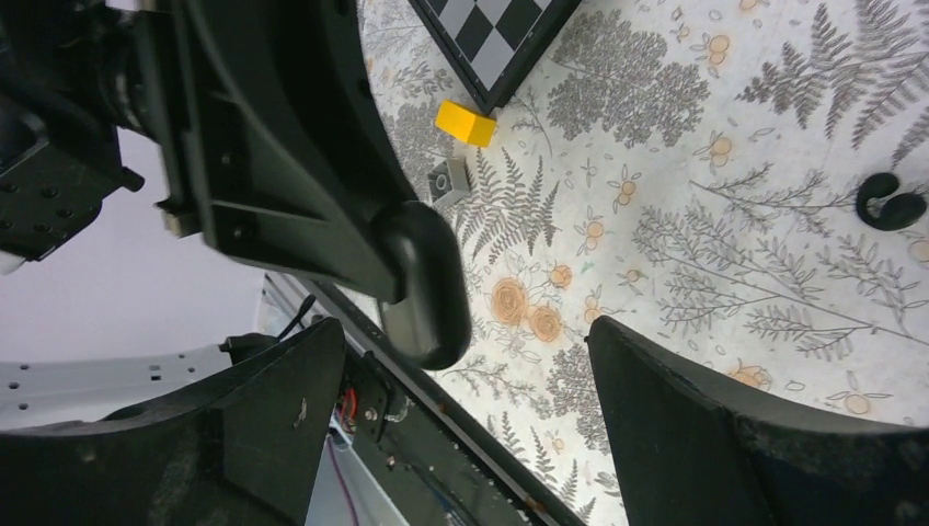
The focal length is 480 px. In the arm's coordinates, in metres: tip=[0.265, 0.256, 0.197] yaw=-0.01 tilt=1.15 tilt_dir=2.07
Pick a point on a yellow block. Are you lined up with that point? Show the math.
Yellow block: pixel (469, 126)
Going straight down, the gripper lands at: (711, 308)
Offset right in the picture ≈ -0.176 m
Offset up in the picture ≈ 0.148 m
Picture right, in the arm's axes = (cos(yaw), sin(yaw)) = (cos(-0.01), sin(-0.01)) = (1.000, -0.010)
Picture up, in the arm's axes = (-sin(yaw), cos(yaw)) = (0.010, 1.000)
Move = offset right × picture right + offset up × picture up = -0.176 × (1.000, -0.010) + 0.148 × (0.010, 1.000) = (-0.175, 0.150) m
Goal = tip + move = (0.265, 0.256) + (-0.175, 0.150) = (0.090, 0.406) m
Length of the move = √((-0.175)² + 0.150²) = 0.230 m
Lined up (within 0.02 m)? 0.230 ≥ 0.02, so no
